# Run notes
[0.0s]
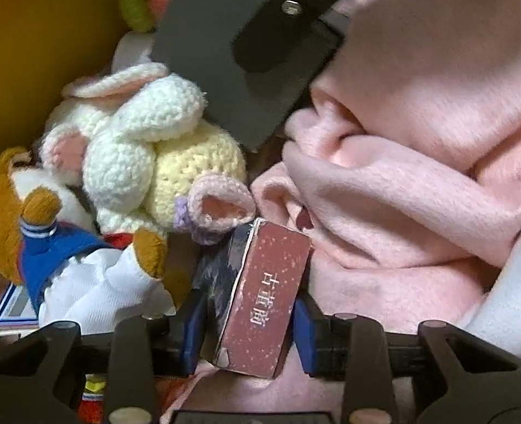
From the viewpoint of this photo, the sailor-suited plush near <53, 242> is 5.7 inches away.
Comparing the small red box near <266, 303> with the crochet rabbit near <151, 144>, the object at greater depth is the crochet rabbit.
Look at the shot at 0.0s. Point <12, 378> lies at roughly 2.5 inches from the camera.
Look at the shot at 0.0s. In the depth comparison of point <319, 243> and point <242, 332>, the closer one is point <242, 332>.
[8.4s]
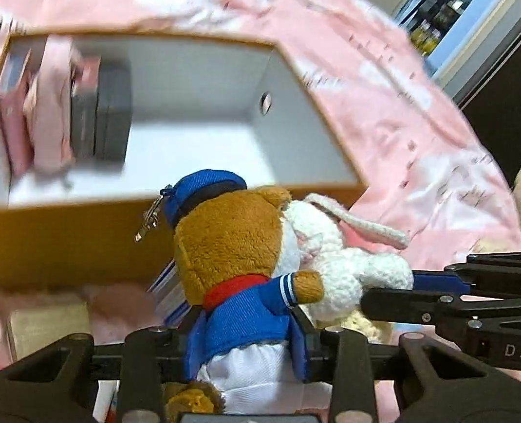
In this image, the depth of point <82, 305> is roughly 9.0 inches.
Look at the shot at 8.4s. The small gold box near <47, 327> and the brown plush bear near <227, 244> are 6.2 inches apart.
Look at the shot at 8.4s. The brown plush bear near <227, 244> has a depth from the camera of 5.6 inches.
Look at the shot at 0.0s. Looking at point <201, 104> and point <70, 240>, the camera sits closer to point <70, 240>.
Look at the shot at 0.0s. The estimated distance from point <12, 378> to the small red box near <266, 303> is 3.5 inches.
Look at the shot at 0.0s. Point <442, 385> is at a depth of 2.7 inches.
